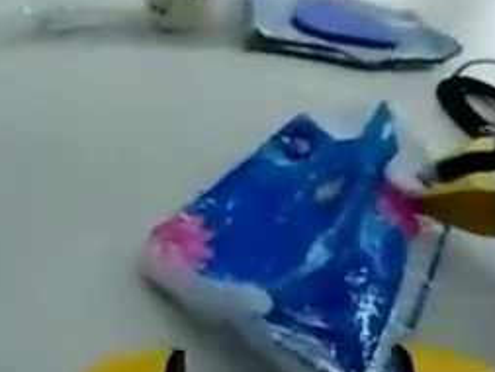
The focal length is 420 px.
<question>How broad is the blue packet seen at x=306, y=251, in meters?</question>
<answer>0.109 m</answer>
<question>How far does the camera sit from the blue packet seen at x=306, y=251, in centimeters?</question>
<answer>16.1 cm</answer>
